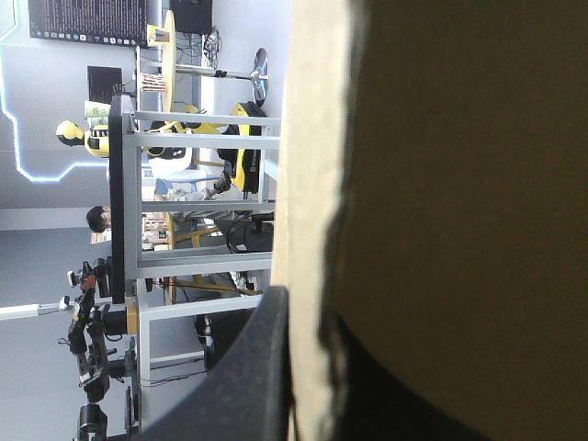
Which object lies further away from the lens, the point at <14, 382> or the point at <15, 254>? point at <15, 254>
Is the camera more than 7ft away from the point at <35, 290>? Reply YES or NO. YES
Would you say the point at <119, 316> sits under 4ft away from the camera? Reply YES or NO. NO
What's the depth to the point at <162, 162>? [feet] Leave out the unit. 14.3
